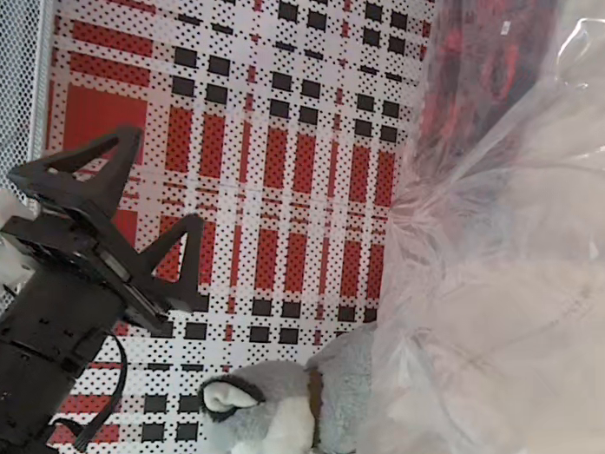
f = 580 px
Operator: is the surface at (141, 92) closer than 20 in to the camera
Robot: nope
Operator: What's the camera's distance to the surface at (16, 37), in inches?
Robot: 27.7 in or so.
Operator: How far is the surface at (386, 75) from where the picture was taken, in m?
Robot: Maybe 0.803 m.
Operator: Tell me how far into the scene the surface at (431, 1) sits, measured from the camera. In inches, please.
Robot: Around 32.2 in.
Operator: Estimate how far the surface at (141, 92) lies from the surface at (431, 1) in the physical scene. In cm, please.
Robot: Approximately 37.5 cm.
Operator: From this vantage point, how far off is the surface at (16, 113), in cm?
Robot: The surface at (16, 113) sits about 70.8 cm away.
